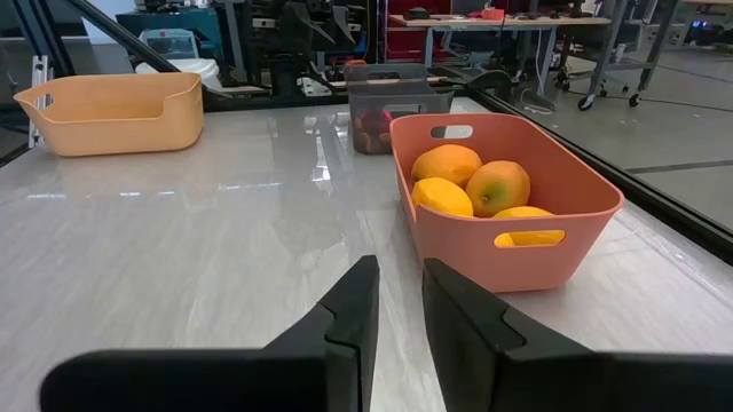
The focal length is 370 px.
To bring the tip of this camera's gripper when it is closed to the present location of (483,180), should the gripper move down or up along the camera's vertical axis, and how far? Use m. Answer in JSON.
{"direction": "up", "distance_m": 0.045}

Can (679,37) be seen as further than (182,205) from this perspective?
Yes

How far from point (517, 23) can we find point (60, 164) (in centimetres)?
339.1

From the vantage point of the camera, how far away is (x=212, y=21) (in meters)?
2.309

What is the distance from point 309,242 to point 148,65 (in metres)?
0.530

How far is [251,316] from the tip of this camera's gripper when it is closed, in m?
0.192

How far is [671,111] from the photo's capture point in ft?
11.205

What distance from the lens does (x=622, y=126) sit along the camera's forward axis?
3.109 meters

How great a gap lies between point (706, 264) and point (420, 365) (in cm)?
27.3

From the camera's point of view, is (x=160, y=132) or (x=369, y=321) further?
(x=160, y=132)

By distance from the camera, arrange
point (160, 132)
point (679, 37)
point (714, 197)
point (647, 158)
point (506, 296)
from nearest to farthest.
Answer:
point (506, 296), point (160, 132), point (714, 197), point (647, 158), point (679, 37)

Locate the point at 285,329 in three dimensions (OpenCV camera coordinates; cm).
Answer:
(-5.8, 8.3, 25.7)

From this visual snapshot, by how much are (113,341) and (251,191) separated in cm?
20.9

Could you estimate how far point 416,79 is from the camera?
2.053ft

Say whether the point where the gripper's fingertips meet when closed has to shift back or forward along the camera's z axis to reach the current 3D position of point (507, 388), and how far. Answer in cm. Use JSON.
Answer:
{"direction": "back", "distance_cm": 5.2}

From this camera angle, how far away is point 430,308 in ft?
0.310

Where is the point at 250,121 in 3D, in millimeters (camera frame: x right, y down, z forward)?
(-199, -146, 620)

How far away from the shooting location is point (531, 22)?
120.65 inches

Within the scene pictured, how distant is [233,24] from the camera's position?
7.835 ft

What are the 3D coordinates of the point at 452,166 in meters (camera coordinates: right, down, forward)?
(0.082, -0.042, 0.365)

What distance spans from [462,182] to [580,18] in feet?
11.874

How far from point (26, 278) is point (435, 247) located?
1.062 ft

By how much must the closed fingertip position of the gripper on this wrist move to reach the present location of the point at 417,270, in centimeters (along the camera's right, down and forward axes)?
(2.9, 3.2, 19.9)

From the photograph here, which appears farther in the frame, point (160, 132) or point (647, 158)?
point (647, 158)

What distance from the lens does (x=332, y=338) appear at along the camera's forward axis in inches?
2.41

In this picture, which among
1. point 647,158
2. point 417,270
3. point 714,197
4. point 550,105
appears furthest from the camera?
point 550,105

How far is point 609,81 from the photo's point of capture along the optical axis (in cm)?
382.5
